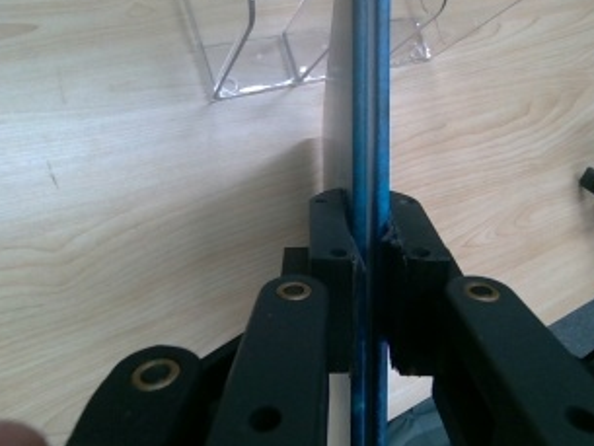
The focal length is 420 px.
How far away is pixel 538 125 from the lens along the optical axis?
0.489 metres

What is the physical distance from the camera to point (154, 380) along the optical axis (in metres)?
0.061

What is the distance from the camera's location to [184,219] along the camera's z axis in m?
0.346

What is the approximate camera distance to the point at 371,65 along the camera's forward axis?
95mm

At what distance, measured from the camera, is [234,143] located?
0.362m

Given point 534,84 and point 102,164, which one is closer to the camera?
point 102,164

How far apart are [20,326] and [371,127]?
31.3 cm

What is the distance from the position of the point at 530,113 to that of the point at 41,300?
1.726 feet

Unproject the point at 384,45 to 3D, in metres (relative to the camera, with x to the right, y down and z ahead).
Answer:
(0.020, -0.040, 0.095)

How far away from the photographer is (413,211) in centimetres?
10.2

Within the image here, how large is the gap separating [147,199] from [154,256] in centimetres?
4.5

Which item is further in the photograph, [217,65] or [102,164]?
[217,65]

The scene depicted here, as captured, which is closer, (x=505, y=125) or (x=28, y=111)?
(x=28, y=111)

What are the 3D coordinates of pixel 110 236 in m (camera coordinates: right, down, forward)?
(-0.141, 0.010, 0.327)

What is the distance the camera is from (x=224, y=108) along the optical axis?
1.184 ft

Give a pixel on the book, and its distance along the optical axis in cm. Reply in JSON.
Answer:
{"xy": [371, 104], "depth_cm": 9.5}

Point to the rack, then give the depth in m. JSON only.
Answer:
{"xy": [277, 45], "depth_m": 0.377}

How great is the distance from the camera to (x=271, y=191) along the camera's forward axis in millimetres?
372

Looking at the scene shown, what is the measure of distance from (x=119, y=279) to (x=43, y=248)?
56 millimetres
